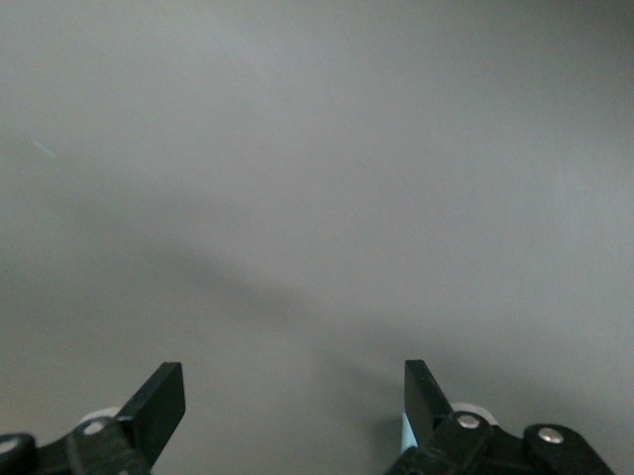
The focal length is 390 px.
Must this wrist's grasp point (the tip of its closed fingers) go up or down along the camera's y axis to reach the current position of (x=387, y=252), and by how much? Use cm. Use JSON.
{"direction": "up", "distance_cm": 5.3}

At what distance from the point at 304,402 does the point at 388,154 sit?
0.221m

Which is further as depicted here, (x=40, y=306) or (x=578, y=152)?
(x=40, y=306)

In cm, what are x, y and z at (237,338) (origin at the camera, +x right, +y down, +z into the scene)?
(-7.2, 8.5, 33.5)

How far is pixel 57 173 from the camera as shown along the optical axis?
33.9 cm

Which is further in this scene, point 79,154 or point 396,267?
point 79,154

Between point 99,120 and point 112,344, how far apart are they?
20.2 centimetres

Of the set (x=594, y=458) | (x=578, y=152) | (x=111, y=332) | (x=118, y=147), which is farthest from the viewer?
(x=111, y=332)

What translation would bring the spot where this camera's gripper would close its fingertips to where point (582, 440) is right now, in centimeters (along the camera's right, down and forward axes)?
(7.7, -1.1, -6.7)

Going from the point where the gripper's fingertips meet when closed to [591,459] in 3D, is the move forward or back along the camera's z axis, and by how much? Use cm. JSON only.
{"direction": "back", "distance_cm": 7.5}

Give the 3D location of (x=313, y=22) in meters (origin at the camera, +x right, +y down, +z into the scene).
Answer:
(-0.005, -0.170, 0.296)

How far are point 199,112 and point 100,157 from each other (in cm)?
9.9

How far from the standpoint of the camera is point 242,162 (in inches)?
12.44

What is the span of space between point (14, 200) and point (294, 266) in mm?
267

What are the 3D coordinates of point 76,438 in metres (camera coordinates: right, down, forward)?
(-0.065, 0.052, 0.101)

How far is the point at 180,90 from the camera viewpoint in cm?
31.6

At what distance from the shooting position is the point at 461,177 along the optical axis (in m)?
0.295

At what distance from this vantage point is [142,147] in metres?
0.326

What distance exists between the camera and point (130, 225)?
33.6 centimetres

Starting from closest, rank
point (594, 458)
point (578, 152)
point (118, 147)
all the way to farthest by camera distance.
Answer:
1. point (594, 458)
2. point (578, 152)
3. point (118, 147)

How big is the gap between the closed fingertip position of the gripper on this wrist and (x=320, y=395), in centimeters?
18.1

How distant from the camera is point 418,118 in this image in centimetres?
29.4

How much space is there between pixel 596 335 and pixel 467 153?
0.174 metres

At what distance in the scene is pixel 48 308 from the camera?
357mm

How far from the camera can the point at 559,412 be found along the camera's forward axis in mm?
305

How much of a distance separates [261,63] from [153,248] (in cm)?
18.1
